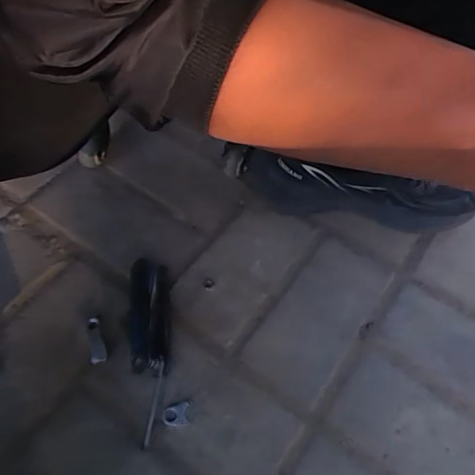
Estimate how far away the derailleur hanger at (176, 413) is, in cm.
42.7
